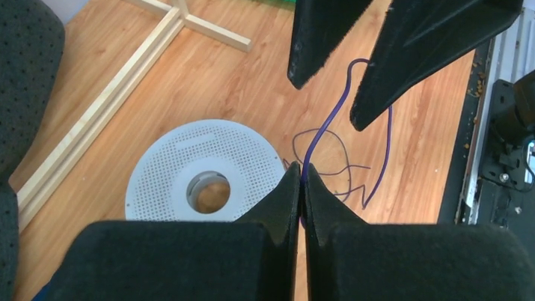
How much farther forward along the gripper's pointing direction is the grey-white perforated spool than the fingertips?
17.0 centimeters.
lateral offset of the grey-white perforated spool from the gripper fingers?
11.4 centimeters to the left.
